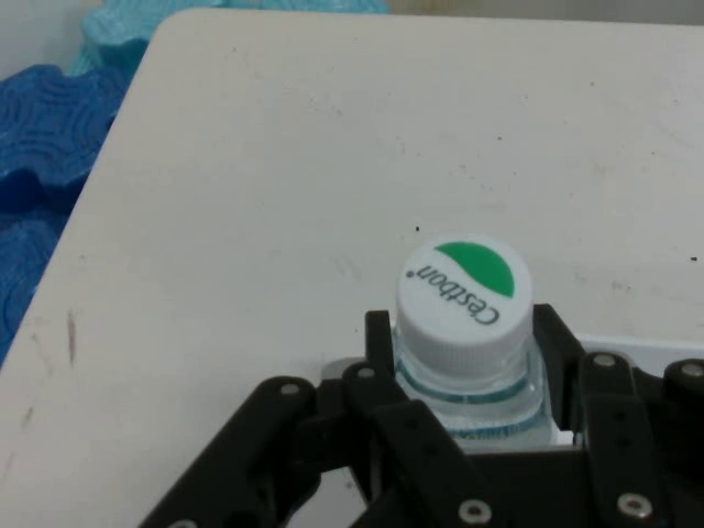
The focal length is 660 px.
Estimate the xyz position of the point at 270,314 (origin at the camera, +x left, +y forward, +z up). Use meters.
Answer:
(0.046, 0.372, -0.029)

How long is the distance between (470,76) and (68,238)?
28.5 cm

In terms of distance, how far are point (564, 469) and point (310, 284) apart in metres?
0.275

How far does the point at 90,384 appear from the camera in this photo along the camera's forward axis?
0.357m

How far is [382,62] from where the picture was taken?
478mm

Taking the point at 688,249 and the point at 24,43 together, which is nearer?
the point at 688,249

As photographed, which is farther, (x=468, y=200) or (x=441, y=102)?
(x=441, y=102)

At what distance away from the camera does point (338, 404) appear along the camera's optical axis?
5.78 inches

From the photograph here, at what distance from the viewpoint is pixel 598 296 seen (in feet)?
1.201

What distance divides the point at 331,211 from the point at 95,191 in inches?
6.04

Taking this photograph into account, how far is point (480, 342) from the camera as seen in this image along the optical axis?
156 mm

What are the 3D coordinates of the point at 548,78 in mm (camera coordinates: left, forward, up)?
(-134, 459, 127)

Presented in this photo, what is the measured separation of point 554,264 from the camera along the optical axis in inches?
14.90

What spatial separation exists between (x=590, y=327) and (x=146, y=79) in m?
0.344

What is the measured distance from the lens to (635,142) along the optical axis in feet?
1.390

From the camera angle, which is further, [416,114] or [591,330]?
[416,114]

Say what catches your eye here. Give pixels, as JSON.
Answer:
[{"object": "cap", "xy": [462, 305]}]

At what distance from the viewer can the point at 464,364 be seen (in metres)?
0.161
